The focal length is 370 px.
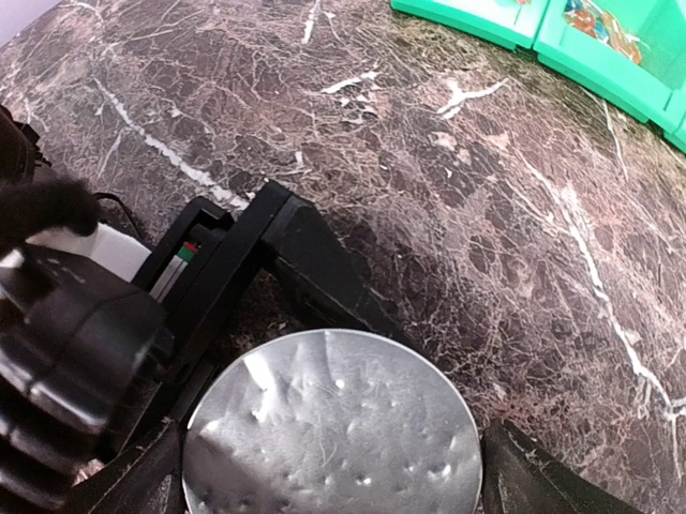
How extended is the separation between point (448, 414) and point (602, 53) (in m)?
0.245

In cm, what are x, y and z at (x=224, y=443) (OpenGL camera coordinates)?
(-2.9, -4.9, -8.6)

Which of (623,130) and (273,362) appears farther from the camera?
(623,130)

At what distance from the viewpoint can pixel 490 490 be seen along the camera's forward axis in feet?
0.276

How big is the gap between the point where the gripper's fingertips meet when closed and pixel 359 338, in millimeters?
31

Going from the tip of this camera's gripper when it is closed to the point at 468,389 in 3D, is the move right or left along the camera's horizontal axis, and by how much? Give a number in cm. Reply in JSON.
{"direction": "right", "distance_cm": 6.1}

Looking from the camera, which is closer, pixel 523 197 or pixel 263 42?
pixel 523 197

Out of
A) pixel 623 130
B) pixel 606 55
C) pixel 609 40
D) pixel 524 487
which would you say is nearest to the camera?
pixel 524 487

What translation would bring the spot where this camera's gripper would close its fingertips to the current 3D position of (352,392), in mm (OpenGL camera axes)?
(5, 17, 3)

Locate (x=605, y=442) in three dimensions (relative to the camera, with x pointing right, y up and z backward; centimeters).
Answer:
(14.0, -9.5, -13.6)

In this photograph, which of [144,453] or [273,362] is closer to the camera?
[144,453]

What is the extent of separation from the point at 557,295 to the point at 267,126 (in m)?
0.185

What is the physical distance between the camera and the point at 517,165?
0.190m

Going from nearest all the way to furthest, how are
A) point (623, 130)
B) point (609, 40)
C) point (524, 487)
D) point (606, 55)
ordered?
1. point (524, 487)
2. point (606, 55)
3. point (623, 130)
4. point (609, 40)

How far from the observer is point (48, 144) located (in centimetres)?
21.3

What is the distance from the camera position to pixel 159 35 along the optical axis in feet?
0.810

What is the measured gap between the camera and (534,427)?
0.468 ft

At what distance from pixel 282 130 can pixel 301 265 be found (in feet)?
0.390

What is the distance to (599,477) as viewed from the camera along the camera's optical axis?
130 millimetres

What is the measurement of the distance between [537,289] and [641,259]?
8.6 centimetres

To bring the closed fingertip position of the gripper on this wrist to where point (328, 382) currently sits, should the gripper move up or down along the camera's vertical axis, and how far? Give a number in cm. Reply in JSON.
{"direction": "up", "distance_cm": 1.9}

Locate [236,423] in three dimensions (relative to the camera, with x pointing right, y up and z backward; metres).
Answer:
(-0.025, -0.044, -0.088)

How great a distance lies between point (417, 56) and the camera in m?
0.222

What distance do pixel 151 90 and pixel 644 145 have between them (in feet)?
1.199

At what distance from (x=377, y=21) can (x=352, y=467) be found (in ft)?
0.919

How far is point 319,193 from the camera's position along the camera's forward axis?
186 mm

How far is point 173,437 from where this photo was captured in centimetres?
8.5
